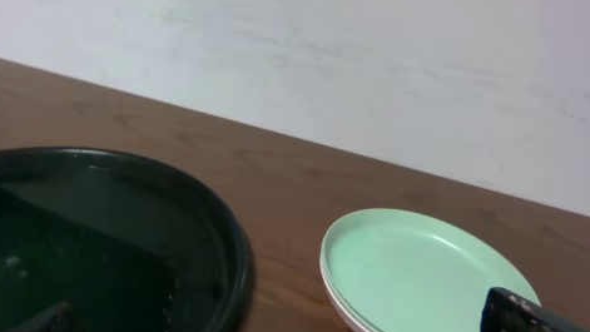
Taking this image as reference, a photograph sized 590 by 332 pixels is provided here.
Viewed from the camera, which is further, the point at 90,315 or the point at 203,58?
the point at 203,58

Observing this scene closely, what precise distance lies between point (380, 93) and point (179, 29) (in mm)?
320

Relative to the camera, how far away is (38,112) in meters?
0.580

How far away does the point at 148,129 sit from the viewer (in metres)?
0.586

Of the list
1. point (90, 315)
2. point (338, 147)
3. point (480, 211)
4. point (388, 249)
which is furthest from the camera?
point (338, 147)

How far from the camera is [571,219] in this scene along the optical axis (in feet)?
1.797

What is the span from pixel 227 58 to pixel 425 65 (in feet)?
0.936

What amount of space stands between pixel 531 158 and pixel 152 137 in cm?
51.7

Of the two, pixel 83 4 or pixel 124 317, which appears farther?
pixel 83 4

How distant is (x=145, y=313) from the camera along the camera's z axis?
0.970 ft

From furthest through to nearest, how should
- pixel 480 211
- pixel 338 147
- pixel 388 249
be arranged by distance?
1. pixel 338 147
2. pixel 480 211
3. pixel 388 249

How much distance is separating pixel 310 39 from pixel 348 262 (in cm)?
33.0

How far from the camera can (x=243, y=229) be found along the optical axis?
412 millimetres

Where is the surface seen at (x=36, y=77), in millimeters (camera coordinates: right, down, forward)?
(-469, -162, 712)

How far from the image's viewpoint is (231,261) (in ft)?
1.170

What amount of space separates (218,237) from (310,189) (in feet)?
0.515

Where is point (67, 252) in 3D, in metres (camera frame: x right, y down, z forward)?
(-0.197, 0.075, 0.336)

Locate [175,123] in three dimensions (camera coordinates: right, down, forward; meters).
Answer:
(-0.184, -0.066, 0.621)

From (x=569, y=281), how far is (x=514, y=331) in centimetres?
42.1

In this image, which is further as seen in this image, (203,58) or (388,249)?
(203,58)

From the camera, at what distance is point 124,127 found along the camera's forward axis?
58.2cm

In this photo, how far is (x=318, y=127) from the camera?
24.63 inches

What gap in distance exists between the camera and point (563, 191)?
0.562 meters
